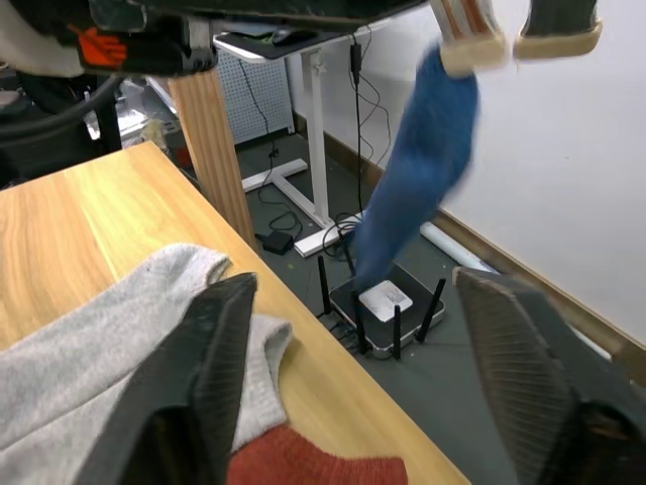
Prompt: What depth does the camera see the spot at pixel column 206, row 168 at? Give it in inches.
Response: 18.8

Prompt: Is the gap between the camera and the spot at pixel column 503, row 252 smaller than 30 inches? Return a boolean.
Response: False

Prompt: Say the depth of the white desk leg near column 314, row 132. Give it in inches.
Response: 45.5

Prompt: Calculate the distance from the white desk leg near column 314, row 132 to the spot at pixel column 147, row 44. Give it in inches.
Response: 42.5

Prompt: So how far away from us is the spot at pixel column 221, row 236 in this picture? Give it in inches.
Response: 14.2

